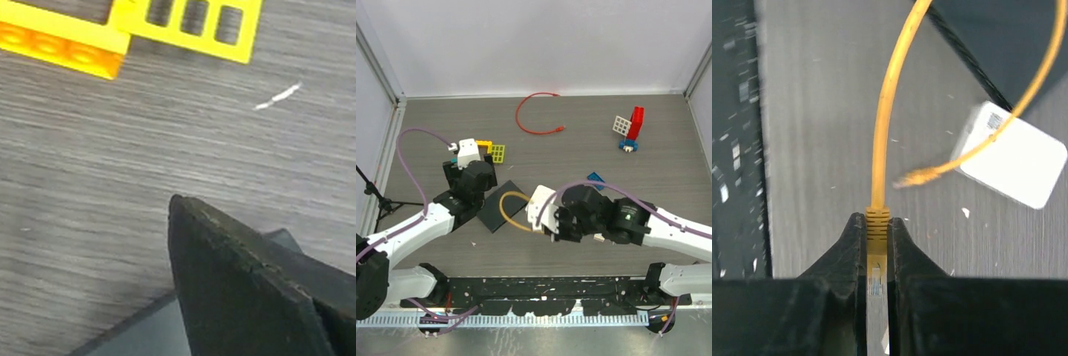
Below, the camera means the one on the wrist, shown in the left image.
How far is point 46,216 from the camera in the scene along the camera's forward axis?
26.2 centimetres

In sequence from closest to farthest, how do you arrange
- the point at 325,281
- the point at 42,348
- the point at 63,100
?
the point at 325,281 < the point at 42,348 < the point at 63,100

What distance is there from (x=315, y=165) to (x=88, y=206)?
3.95 inches

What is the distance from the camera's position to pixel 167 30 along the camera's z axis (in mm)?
254

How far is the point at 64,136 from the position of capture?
10.64 inches

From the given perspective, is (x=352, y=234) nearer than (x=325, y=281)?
No

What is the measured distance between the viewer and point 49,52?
27.1 cm

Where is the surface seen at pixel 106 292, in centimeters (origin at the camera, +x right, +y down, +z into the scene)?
(-3.0, 4.7, 26.2)

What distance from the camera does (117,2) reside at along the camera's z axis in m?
0.254

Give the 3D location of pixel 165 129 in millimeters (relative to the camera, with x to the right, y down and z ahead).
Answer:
(-6, -21, 282)

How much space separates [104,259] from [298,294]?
6.95 inches

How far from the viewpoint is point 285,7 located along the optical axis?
0.308 m

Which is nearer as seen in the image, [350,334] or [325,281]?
[350,334]

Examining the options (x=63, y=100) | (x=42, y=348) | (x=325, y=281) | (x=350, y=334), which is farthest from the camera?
(x=63, y=100)

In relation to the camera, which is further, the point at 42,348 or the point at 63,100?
the point at 63,100

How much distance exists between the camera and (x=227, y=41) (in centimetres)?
28.9

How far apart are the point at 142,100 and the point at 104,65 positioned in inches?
0.90

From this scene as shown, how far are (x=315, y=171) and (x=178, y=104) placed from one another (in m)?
0.065

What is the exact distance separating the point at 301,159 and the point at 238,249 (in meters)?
0.185

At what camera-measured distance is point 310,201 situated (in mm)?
290

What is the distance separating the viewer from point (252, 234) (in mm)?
124

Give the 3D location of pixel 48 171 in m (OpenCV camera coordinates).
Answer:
(-0.055, -0.003, 0.266)

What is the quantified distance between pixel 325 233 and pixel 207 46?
9.5 cm
